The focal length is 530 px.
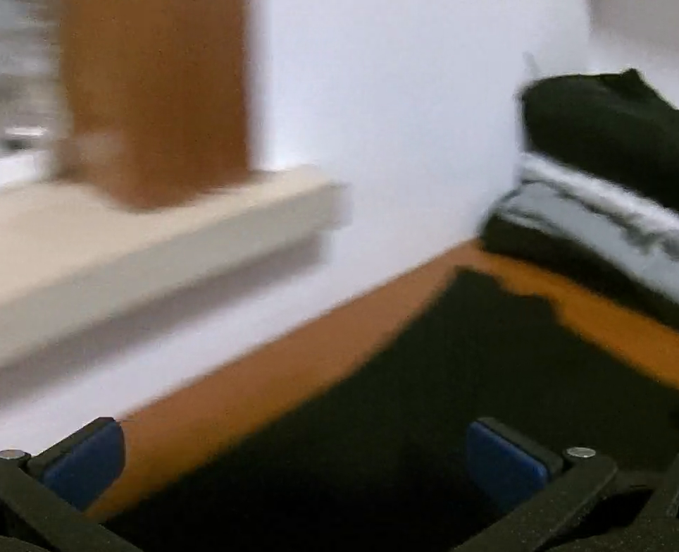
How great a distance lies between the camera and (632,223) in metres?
0.47

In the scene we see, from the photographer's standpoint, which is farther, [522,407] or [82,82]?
[522,407]

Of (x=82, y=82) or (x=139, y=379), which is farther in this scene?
(x=139, y=379)

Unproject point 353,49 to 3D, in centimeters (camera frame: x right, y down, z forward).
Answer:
(1.1, -14.4, 31.8)

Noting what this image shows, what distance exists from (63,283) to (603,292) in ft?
1.37

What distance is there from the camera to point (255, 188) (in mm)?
274

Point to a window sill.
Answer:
[39, 264]

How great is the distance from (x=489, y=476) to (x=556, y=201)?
0.44 m

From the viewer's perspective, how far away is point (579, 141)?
48.3 centimetres

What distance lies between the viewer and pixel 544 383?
11.96 inches

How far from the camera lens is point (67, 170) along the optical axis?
0.951ft

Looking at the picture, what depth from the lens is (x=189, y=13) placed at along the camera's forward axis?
21.7cm

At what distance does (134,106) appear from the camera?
22.1 cm

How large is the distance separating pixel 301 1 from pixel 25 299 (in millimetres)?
216

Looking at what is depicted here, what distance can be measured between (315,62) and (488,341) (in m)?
0.21

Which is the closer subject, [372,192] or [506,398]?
[506,398]

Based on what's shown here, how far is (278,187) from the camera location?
278mm

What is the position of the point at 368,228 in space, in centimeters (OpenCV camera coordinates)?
(2.2, -3.5, 39.4)
